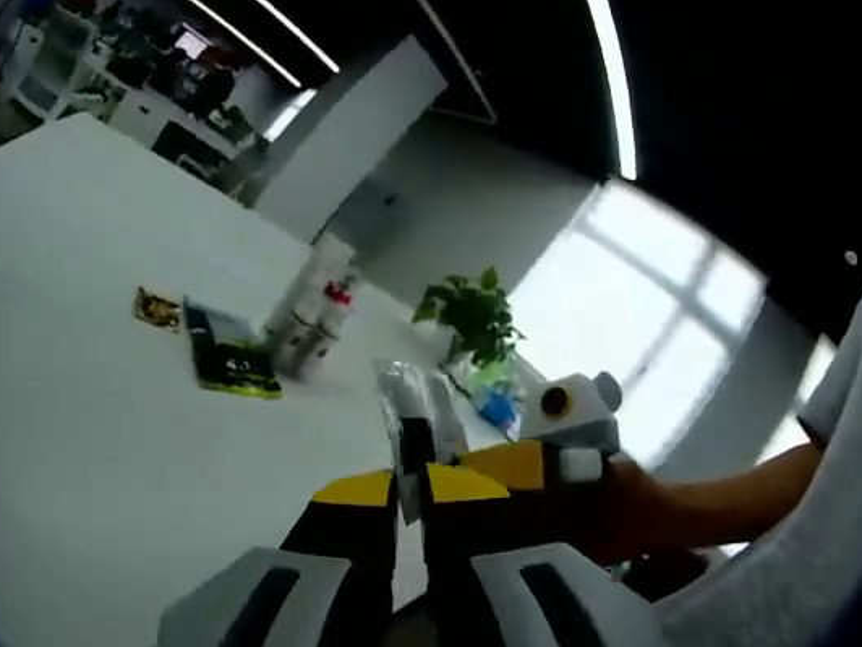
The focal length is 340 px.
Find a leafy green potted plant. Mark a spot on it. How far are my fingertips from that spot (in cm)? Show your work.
Where the fingertips would meet: at (403, 442), depth ≈ 12.4 cm
Leafy green potted plant: at (470, 308), depth ≈ 116.0 cm
Forward = object depth − fingertip depth = 116.0 − 12.4 = 103.6 cm
Right of the fingertips ≈ 21.0 cm
Down from the fingertips ≈ -5.4 cm
Distance = √(forward² + right² + down²) = √(103.6² + 21.0² + (-5.4)²) = 105.8 cm
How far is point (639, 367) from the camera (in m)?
2.003
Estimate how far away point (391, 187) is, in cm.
364.6
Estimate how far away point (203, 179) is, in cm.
203.9
